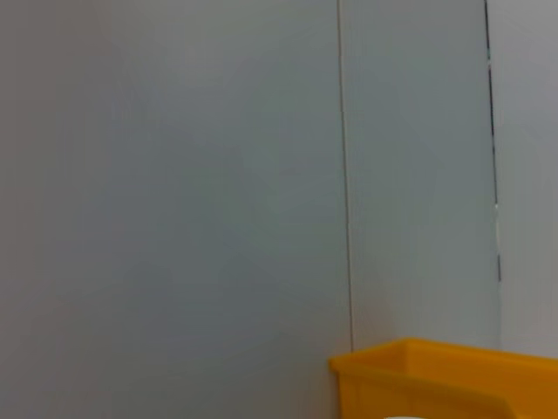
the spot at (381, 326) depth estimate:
610 millimeters
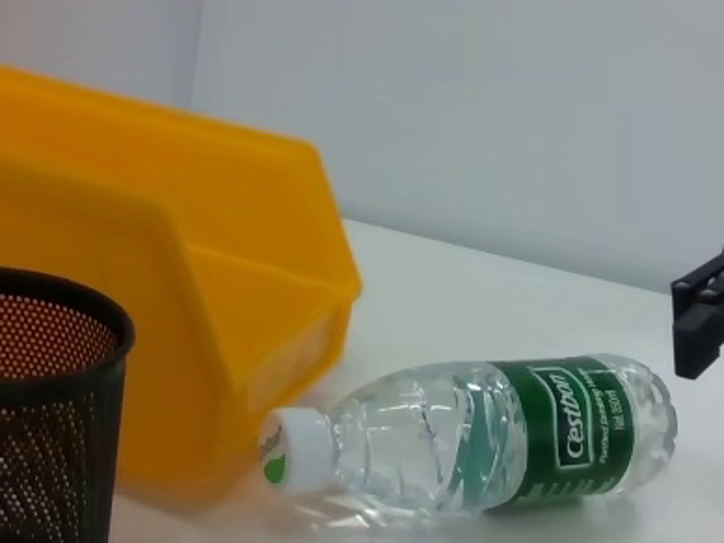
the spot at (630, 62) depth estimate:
782 millimeters
